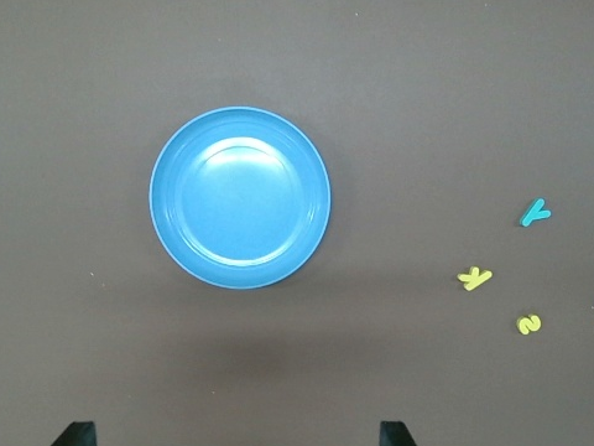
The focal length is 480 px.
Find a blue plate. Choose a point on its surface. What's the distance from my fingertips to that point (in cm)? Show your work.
Where the fingertips would meet: pixel (239, 432), depth ≈ 16.4 cm
Blue plate: pixel (239, 182), depth ≈ 53.6 cm
Forward = object depth - fingertip depth = 53.6 - 16.4 = 37.2 cm
Right of the fingertips ≈ -2.4 cm
Down from the fingertips ≈ -13.8 cm
Distance = sqrt(forward^2 + right^2 + down^2) = sqrt(37.2^2 + (-2.4)^2 + (-13.8)^2) = 39.7 cm
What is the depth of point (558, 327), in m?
0.558
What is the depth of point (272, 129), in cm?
51.9
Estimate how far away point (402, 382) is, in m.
0.572
